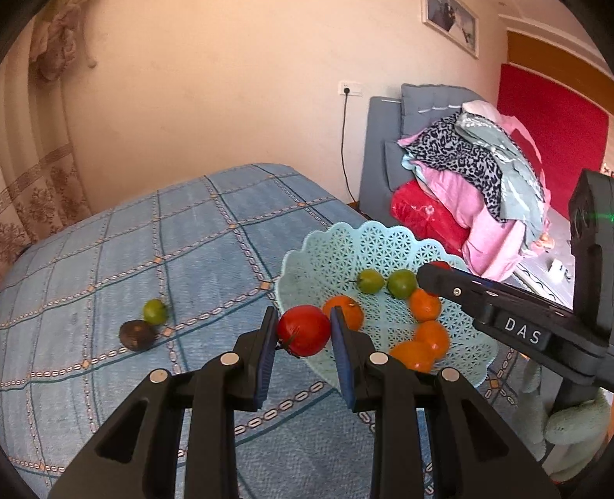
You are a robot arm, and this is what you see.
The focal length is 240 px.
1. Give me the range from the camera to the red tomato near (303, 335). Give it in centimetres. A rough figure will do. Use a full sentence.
Looking through the camera, the red tomato near (303, 335) is about 11 cm away.
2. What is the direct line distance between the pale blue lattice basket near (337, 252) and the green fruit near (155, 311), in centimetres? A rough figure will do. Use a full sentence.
Measured point to point, the pale blue lattice basket near (337, 252) and the green fruit near (155, 311) are 22 cm apart.
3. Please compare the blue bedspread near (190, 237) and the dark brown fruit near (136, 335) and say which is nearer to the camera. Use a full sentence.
In the depth comparison of the blue bedspread near (190, 237) and the dark brown fruit near (136, 335), the closer one is the dark brown fruit.
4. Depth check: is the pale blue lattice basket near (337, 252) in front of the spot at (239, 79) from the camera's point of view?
Yes.
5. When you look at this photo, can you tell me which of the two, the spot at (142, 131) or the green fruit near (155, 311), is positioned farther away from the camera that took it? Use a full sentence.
Of the two, the spot at (142, 131) and the green fruit near (155, 311), the farther is the spot at (142, 131).
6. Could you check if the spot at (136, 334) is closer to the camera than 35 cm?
Yes.
